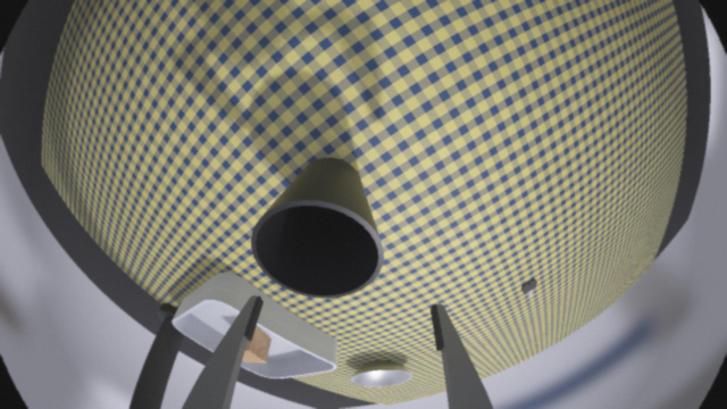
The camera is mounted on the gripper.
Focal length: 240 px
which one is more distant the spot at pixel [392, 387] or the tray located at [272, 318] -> The spot at pixel [392, 387] is further away.
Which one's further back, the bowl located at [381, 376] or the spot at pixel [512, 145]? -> The bowl located at [381, 376], by depth.
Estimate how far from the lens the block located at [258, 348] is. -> Roughly 12.3 in from the viewpoint.
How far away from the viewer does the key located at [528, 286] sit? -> Approximately 11.6 in.
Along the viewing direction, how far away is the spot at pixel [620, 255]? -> 11.5 in.
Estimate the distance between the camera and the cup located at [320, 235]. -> The camera is 7.7 in from the cup located at [320, 235].
